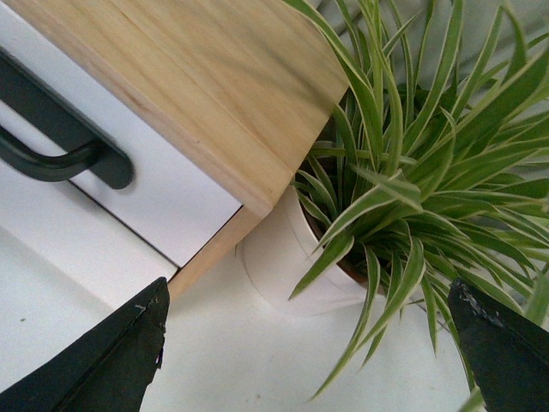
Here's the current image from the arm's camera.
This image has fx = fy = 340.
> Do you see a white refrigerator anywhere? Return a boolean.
False
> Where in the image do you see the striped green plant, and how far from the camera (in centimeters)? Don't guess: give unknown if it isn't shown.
x=412, y=171, 26.0 centimeters
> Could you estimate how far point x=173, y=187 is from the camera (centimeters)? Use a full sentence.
By my estimate, point x=173, y=187 is 17.8 centimeters from the camera.
